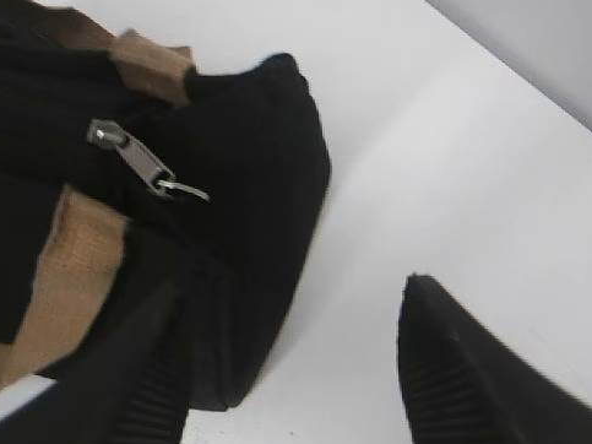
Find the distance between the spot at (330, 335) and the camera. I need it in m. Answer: 0.362 m
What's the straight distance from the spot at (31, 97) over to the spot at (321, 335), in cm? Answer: 22.1 cm
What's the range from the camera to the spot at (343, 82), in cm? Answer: 40.2 cm
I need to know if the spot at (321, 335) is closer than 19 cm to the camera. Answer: no
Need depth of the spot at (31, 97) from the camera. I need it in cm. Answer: 19.7 cm
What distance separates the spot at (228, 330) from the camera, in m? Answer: 0.212 m
